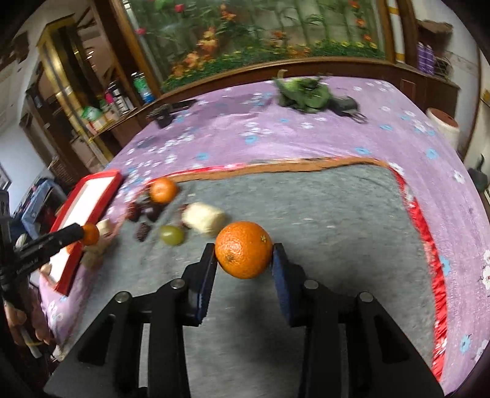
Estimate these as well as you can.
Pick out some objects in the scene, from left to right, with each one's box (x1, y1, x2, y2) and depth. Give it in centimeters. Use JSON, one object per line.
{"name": "grey cloth mat", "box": [74, 165, 435, 398], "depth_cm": 15.1}
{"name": "green grape", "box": [160, 225, 185, 246], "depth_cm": 18.8}
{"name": "peeled banana piece", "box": [182, 202, 227, 236], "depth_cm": 17.5}
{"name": "green leafy vegetable", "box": [274, 69, 331, 113], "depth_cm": 31.1}

